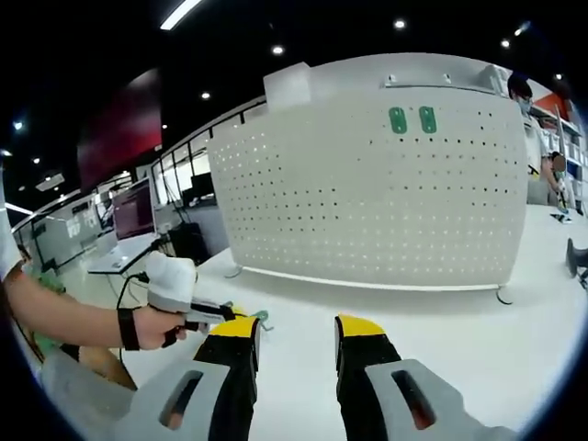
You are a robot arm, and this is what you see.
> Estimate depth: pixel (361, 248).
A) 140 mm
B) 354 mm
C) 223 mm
B) 354 mm
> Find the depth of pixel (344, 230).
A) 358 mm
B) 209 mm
A) 358 mm
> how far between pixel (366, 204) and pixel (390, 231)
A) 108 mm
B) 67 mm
B) 67 mm
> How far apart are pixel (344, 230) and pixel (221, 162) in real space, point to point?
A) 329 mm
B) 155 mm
A) 329 mm
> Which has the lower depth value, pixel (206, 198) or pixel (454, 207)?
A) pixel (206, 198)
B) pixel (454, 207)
B) pixel (454, 207)
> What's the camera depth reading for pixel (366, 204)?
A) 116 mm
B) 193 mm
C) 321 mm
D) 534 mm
C) 321 mm
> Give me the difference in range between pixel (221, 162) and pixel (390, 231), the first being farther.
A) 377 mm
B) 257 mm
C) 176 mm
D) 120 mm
D) 120 mm
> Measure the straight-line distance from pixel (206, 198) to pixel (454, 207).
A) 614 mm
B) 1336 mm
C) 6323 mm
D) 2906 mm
D) 2906 mm
